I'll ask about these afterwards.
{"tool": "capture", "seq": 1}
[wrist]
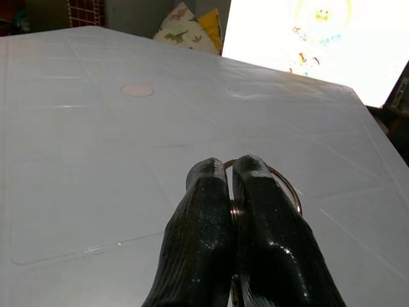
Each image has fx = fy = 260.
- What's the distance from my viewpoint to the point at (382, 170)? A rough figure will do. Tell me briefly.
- It's about 30 cm away.
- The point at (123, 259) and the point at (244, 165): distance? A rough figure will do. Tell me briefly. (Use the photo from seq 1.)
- Somewhere around 11 cm.
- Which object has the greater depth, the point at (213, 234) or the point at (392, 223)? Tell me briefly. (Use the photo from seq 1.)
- the point at (392, 223)
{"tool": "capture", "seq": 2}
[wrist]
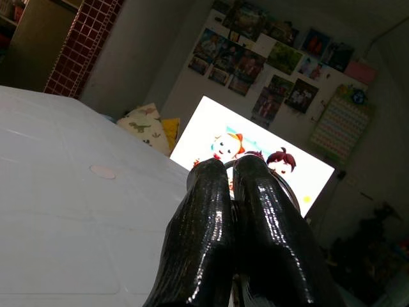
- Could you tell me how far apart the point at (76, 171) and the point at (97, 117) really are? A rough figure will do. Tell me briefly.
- roughly 47 cm
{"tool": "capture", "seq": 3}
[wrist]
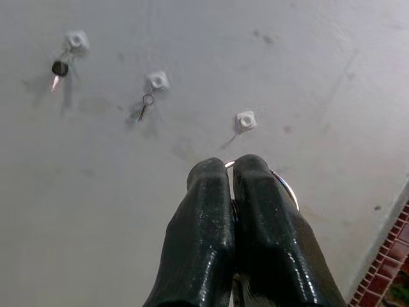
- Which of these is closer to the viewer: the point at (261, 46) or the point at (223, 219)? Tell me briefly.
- It's the point at (223, 219).
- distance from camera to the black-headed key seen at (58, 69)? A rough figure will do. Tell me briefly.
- Maybe 60 cm.
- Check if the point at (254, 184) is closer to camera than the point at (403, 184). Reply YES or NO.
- YES
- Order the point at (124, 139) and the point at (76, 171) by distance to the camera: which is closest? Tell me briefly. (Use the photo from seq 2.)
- It looks like the point at (76, 171) is nearer.
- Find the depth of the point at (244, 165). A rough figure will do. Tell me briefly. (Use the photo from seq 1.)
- 9 cm.
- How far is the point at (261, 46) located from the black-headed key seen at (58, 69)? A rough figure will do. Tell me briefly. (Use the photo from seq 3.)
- Just about 49 cm.
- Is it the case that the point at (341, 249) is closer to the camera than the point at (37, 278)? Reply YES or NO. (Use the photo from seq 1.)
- NO
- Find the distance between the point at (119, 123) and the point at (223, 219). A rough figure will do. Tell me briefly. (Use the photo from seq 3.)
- Straight line: 61 cm.
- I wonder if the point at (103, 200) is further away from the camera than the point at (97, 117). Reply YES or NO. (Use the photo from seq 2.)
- NO
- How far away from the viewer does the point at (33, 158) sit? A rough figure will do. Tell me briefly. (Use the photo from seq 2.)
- The camera is 39 cm from the point at (33, 158).
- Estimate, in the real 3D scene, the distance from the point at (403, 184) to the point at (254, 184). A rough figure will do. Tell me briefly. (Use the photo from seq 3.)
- Somewhere around 81 cm.
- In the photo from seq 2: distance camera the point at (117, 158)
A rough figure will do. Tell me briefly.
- Maybe 58 cm.
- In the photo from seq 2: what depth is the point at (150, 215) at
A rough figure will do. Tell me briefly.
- 41 cm or so.
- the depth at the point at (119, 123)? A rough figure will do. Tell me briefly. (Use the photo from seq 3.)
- Close to 63 cm.
